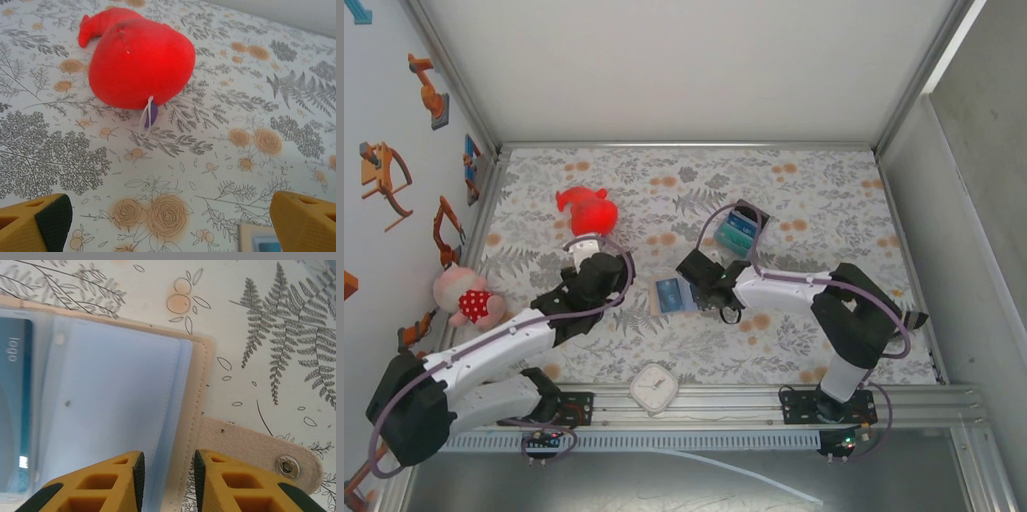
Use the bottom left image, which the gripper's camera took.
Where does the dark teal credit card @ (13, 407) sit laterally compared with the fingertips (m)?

left 0.080

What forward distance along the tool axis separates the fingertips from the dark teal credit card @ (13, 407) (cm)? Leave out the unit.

2.0

